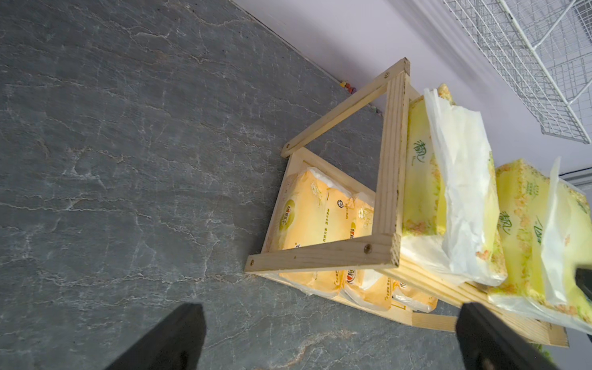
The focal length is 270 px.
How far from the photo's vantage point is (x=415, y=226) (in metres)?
0.17

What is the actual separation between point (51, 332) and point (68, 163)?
138 mm

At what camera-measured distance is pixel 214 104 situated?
0.38m

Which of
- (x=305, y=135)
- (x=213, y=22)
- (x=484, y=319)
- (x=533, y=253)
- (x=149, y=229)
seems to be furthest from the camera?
(x=213, y=22)

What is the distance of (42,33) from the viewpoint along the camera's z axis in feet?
0.97

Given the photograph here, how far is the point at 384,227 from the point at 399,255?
20 mm

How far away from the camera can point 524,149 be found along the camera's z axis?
2.075ft

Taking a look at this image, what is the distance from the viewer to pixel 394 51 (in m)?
0.47

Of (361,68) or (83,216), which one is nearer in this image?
(83,216)

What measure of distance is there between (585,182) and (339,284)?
0.78 metres

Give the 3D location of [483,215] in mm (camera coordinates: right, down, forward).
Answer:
(127, 19, 171)

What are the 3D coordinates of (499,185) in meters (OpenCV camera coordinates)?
(0.190, 0.001, 0.232)

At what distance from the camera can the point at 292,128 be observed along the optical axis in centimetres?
44.0

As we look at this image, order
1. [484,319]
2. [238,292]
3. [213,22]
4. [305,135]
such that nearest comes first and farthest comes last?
[484,319] < [238,292] < [305,135] < [213,22]

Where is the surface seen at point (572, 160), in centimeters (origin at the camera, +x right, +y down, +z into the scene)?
(72.9, -5.9, 62.9)

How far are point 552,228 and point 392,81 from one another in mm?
177

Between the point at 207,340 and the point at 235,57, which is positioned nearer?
the point at 207,340

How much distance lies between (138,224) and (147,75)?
0.549 feet

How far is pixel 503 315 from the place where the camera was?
0.25m

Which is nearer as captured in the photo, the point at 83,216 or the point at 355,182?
the point at 83,216

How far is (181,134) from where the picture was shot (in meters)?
0.35

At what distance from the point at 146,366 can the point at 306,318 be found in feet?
1.08

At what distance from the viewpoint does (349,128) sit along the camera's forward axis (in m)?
0.51
